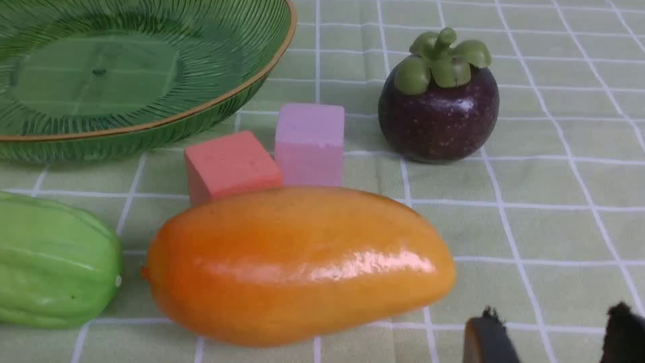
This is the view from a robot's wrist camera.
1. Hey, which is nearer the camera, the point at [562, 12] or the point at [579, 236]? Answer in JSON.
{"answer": "point at [579, 236]"}
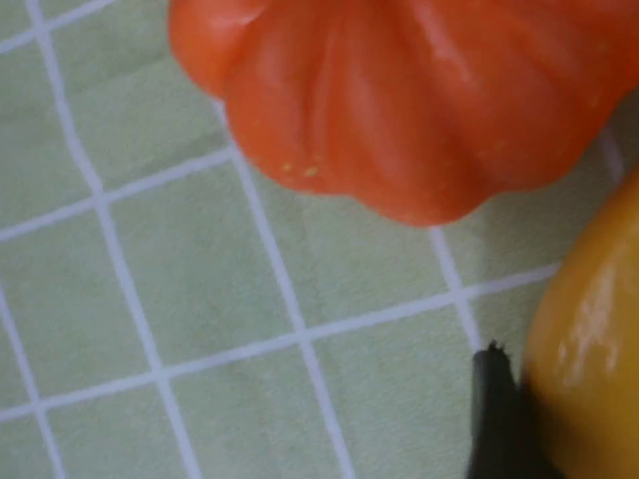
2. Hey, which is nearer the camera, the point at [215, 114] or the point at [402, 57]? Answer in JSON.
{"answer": "point at [402, 57]"}
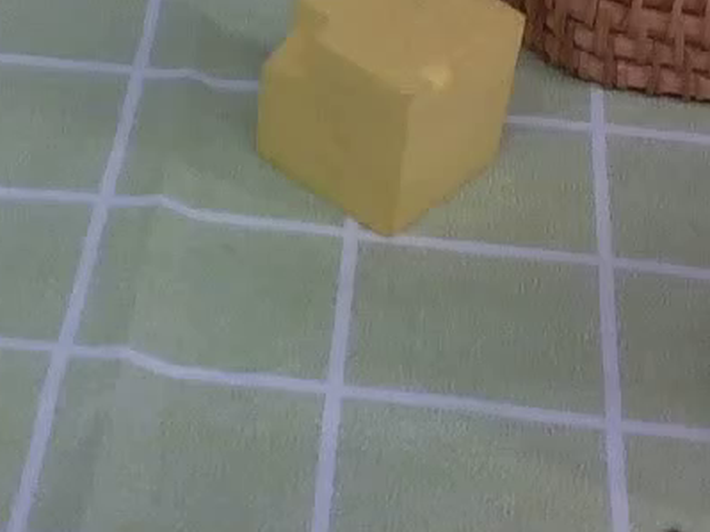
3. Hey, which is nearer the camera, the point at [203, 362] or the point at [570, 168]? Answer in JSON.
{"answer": "point at [203, 362]"}
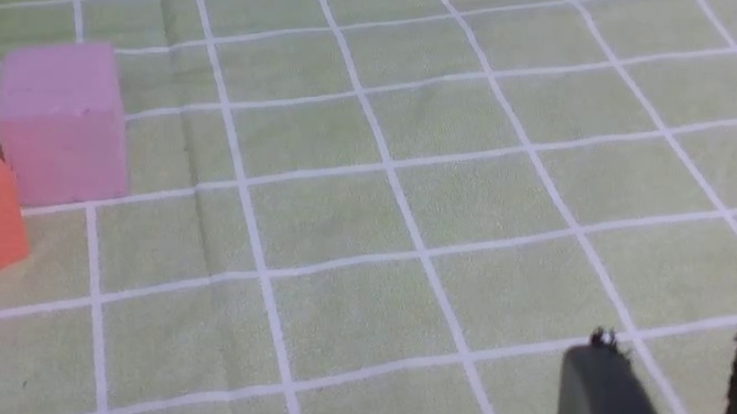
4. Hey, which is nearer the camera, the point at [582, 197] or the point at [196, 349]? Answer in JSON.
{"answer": "point at [196, 349]"}
